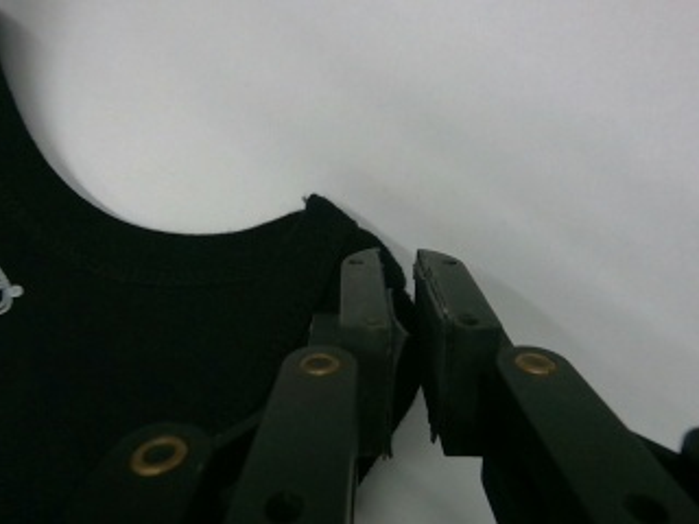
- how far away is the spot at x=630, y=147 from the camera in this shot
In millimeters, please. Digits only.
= 127
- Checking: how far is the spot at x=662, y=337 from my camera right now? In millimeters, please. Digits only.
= 115
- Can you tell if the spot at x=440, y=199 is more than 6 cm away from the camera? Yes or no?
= Yes.
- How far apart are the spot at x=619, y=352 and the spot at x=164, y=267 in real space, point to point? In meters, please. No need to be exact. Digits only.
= 0.11
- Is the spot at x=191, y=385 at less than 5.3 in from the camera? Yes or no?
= Yes.
